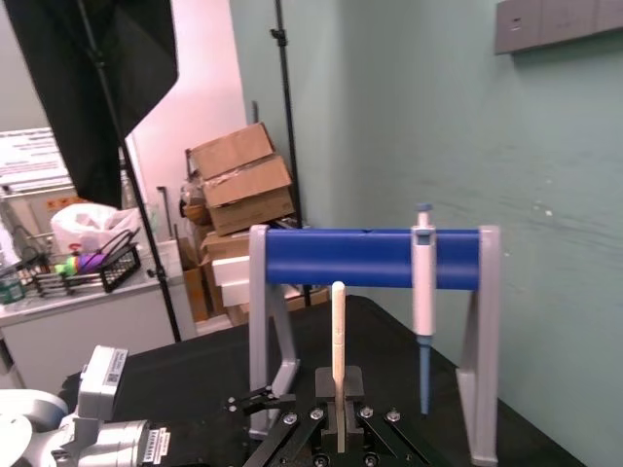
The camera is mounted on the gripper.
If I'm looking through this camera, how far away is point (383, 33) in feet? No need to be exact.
Roughly 3 ft.
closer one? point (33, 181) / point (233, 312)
Point (233, 312).
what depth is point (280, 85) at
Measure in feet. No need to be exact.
Roughly 6 ft.
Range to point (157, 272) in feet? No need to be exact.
Roughly 4 ft.
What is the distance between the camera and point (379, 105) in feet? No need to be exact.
Roughly 4 ft.
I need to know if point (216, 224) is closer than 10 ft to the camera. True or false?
True.
